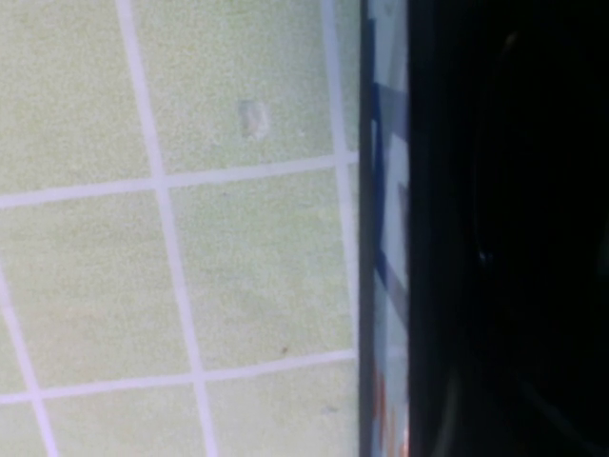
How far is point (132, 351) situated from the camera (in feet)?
0.443

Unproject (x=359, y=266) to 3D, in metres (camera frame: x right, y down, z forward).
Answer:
(0.013, 0.006, 0.131)

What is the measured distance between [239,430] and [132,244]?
0.053 m

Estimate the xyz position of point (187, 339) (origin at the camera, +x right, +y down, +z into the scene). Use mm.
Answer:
(-27, 23, 135)

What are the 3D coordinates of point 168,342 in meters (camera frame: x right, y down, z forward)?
(-0.031, 0.024, 0.135)

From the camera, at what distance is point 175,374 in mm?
137

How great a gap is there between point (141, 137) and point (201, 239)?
2.5 cm

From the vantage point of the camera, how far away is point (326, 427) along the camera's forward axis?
0.470 ft

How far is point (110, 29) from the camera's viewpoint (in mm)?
114

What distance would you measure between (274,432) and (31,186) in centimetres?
8.0

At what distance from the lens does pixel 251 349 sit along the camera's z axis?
13.6 centimetres

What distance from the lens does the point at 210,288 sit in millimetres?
131

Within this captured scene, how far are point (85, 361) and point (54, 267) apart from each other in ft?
0.078

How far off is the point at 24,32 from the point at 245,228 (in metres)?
0.058

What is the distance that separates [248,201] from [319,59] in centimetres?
3.3

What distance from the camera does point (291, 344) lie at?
0.446 feet

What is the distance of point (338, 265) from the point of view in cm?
13.0

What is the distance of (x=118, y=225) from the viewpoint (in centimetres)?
12.6
